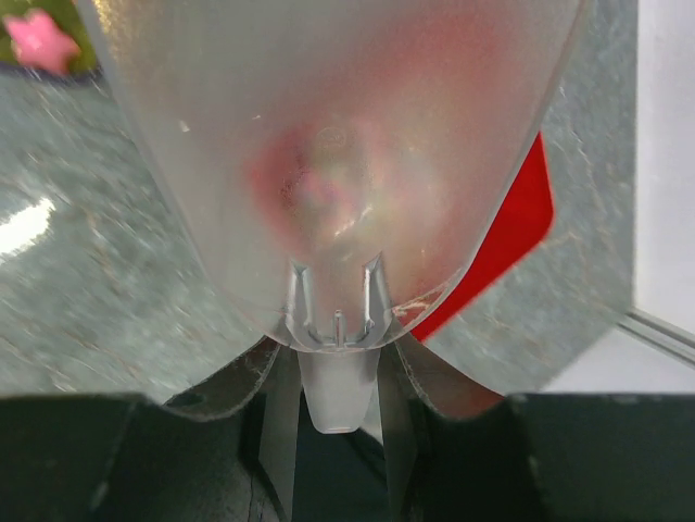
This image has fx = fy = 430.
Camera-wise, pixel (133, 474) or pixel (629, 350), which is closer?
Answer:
Pixel (133, 474), I think.
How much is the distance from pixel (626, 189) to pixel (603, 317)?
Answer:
It comes to 17.5 centimetres.
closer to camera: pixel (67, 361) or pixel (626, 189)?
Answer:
Pixel (67, 361) is nearer.
